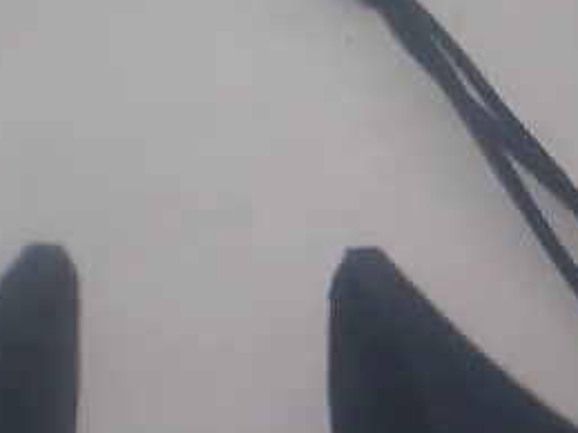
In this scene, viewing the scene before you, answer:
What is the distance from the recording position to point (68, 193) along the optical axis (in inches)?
19.81

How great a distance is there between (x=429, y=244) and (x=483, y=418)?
401mm

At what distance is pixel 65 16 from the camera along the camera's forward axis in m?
0.58

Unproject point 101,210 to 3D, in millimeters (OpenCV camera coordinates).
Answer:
(-85, -2, 497)

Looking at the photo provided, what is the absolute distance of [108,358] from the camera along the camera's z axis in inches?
17.75

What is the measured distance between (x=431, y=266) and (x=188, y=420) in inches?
4.77

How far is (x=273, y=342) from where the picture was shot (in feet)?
1.50

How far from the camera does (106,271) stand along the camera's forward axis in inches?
18.79

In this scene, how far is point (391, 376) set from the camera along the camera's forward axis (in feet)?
0.31

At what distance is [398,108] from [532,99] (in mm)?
64

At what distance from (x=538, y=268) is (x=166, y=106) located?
0.19 metres

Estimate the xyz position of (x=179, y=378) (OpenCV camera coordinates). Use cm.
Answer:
(-4.4, 6.3, 44.6)

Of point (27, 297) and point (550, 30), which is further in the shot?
point (550, 30)

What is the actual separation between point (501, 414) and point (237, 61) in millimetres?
479

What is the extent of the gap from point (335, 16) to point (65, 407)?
0.48m

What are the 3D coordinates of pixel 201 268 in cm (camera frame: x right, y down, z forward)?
(-3.7, 2.2, 47.7)

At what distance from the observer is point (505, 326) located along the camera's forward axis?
0.46 m

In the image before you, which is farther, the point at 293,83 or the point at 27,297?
the point at 293,83

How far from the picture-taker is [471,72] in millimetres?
537

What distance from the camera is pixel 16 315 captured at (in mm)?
98
